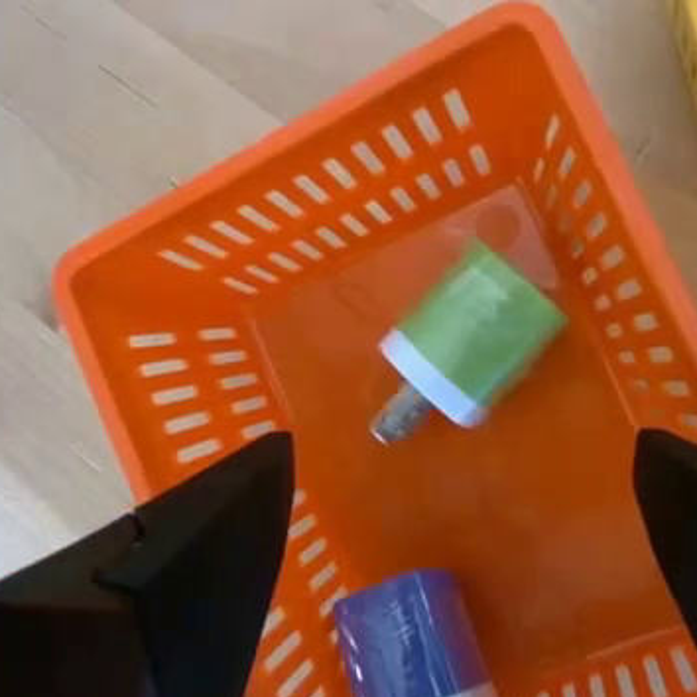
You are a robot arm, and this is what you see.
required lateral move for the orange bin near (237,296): left
